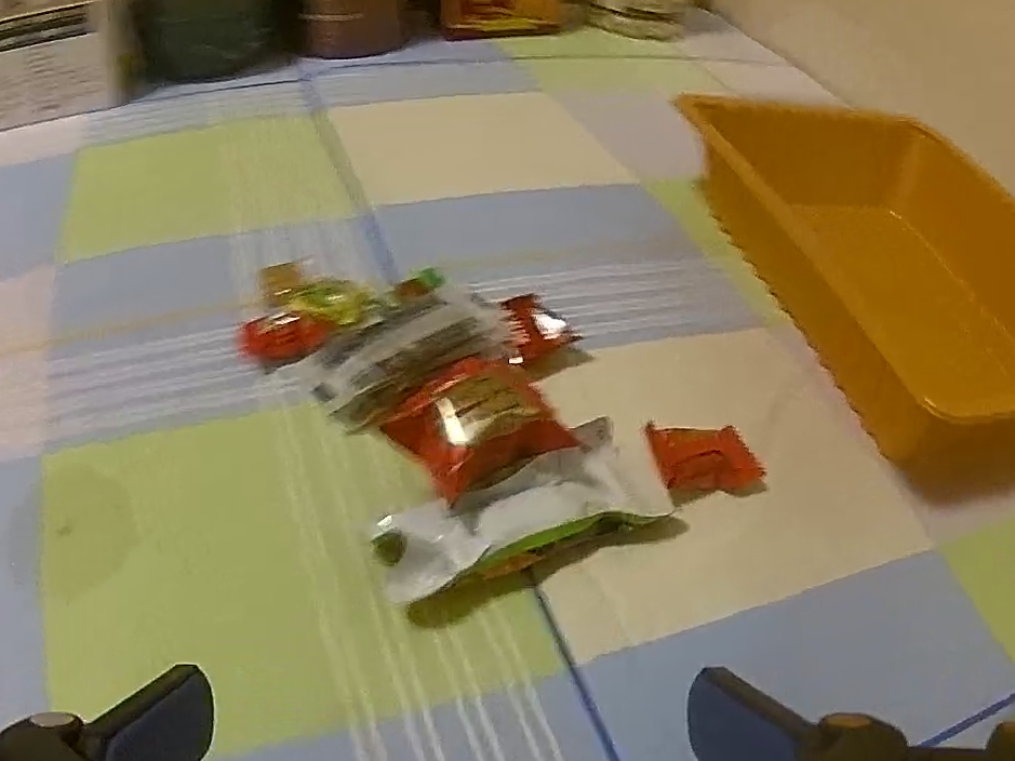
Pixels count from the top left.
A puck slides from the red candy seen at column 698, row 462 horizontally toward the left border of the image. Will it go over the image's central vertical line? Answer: yes
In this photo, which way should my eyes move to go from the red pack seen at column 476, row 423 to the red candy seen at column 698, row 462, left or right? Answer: right
